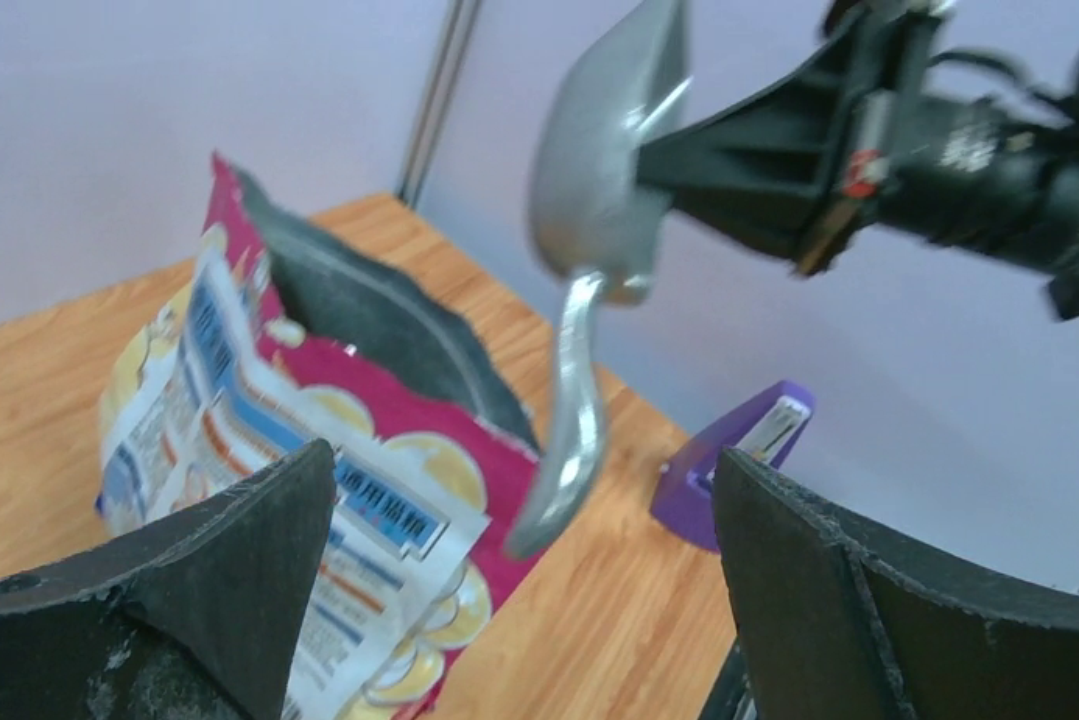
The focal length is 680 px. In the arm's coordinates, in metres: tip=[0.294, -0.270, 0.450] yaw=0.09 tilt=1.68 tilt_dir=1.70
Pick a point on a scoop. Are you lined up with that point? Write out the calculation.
Scoop: at (595, 214)
Where the gripper would land if lowered vertically: below the picture
Gap right in the picture ≈ 0.018 m
Gap up in the picture ≈ 0.093 m
Picture right, in the arm's axes = (cos(yaw), sin(yaw)) = (cos(0.09), sin(0.09)) = (0.996, 0.090)
Picture up, in the arm's axes = (-sin(yaw), cos(yaw)) = (-0.090, 0.996)
Move = gap right × picture right + gap up × picture up = 0.018 × (0.996, 0.090) + 0.093 × (-0.090, 0.996) = (0.010, 0.094) m
Target = tip + move = (0.294, -0.270) + (0.010, 0.094) = (0.304, -0.176) m
Length of the move = √(0.010² + 0.094²) = 0.095 m
Lined up (within 0.02 m)? 0.095 ≥ 0.02, so no
